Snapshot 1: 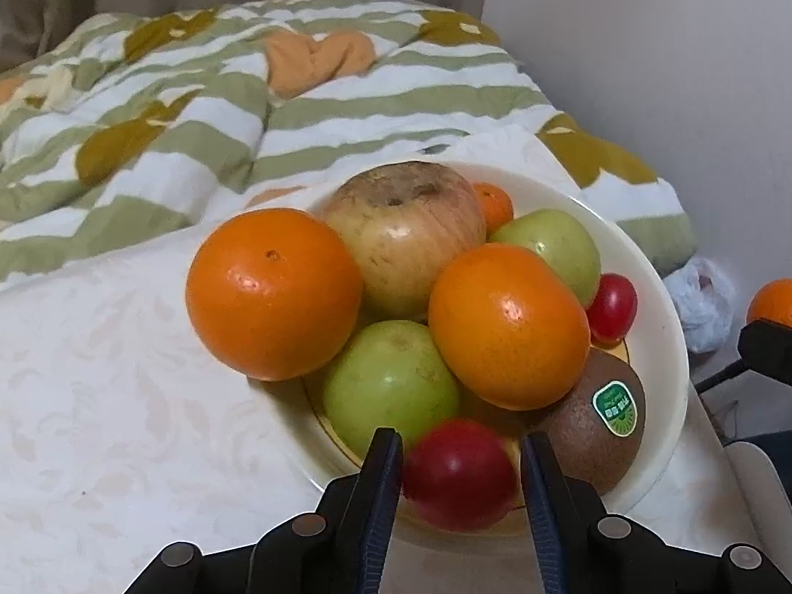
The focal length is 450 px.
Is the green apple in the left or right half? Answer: right
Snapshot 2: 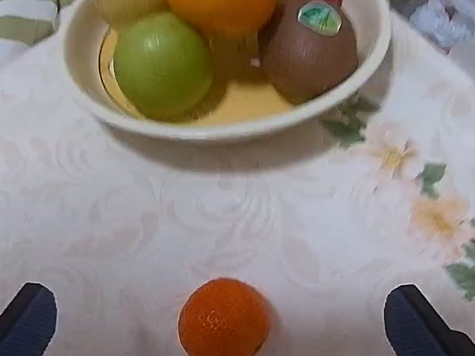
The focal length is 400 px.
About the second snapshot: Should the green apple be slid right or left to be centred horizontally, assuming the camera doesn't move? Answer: right
